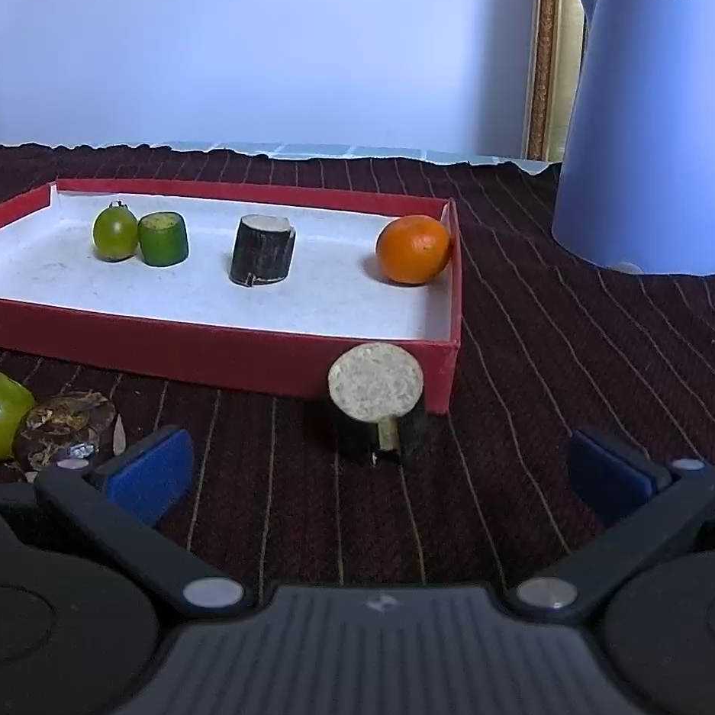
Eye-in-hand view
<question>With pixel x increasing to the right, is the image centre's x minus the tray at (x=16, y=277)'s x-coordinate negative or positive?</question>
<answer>positive</answer>
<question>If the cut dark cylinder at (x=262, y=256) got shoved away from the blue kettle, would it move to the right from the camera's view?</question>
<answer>no</answer>
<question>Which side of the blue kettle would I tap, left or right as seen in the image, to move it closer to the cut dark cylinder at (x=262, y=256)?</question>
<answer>right</answer>
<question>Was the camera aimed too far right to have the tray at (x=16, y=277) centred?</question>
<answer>yes</answer>
